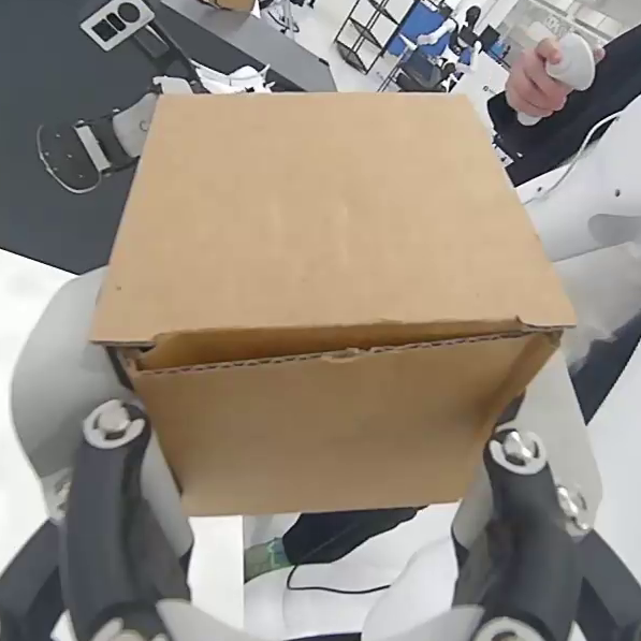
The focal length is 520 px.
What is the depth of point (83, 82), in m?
1.05
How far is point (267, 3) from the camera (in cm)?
494.2
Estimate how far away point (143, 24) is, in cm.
43.7
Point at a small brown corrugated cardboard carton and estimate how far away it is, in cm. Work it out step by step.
Position in the image: (329, 300)
Opposite edges: (97, 305), (567, 300)
Size in pixels = sqrt((567 - 97)^2 + (305 - 300)^2) = 470 px
Physical size: about 7.9 cm
Distance = focal length * physical size / size in pixels = 520 * 7.9 / 470 = 8.7 cm
